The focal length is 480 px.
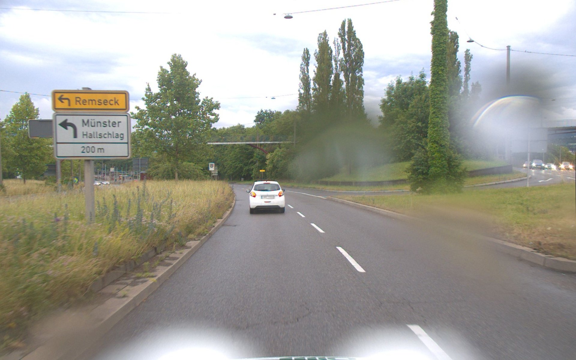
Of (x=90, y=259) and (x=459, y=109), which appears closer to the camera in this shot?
(x=90, y=259)

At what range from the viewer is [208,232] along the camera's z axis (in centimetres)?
1328

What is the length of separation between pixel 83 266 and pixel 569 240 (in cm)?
924

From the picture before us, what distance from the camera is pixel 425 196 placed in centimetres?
2526

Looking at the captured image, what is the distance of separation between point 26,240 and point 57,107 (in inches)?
102

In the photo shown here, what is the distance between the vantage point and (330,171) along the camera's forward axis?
65394 millimetres

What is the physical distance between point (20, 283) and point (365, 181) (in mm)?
43510

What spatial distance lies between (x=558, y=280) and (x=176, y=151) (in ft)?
114

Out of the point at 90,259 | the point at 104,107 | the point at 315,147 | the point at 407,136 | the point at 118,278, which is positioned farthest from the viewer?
the point at 315,147

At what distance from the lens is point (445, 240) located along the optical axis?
473 inches

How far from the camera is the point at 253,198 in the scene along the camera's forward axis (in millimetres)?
21900

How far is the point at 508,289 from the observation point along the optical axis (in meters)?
6.89

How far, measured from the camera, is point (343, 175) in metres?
59.5

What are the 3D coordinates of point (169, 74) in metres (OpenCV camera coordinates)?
(-9.80, -7.81, 38.69)

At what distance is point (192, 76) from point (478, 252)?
107 feet

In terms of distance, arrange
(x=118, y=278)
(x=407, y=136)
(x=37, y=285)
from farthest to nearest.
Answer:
(x=407, y=136)
(x=118, y=278)
(x=37, y=285)

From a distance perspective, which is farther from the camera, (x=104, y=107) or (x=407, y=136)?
(x=407, y=136)

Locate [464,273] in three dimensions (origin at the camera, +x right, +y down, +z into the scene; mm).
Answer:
(2820, 1509, 7951)

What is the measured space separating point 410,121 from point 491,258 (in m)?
42.8

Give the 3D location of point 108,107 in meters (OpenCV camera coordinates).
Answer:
(-3.12, -1.12, 8.21)

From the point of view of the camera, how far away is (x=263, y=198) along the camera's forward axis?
2192cm

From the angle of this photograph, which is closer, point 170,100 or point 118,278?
point 118,278

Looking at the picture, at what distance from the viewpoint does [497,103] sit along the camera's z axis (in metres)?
77.2
